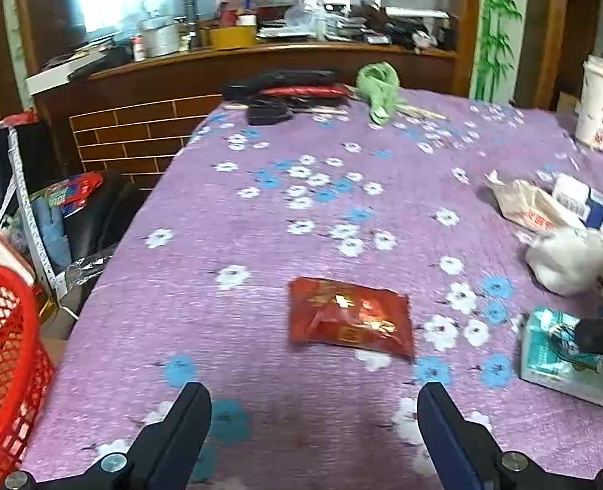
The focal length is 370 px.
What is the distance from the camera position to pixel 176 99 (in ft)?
2.774

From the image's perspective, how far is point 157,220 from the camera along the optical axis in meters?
0.316

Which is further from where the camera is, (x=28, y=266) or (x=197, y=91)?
(x=197, y=91)

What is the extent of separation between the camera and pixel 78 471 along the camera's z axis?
134mm

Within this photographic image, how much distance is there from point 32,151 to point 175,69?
0.510m

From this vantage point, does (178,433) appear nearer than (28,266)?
Yes

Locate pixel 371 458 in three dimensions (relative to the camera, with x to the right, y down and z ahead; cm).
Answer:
(3.3, 10.0, 14.9)

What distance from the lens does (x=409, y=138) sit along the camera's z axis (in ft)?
1.551

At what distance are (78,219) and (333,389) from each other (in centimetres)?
84.9

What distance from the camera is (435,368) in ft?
0.617

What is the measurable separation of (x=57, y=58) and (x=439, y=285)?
1.191m

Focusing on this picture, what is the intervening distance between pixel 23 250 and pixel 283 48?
759 mm

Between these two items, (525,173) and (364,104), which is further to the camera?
(364,104)

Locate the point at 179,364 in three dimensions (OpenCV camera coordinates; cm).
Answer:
(-7.1, 6.7, 19.4)

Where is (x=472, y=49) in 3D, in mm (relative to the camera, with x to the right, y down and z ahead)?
(419, -511, 757)

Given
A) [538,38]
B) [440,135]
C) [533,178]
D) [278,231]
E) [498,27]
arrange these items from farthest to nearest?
[498,27] → [538,38] → [440,135] → [533,178] → [278,231]

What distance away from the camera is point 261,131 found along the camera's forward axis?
0.489m

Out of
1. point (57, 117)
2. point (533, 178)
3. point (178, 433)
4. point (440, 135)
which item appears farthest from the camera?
point (57, 117)

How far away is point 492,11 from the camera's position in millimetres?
786

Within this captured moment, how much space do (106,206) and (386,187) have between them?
775 mm

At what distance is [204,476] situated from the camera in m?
0.142

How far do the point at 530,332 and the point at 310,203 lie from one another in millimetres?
213

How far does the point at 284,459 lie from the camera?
0.492ft
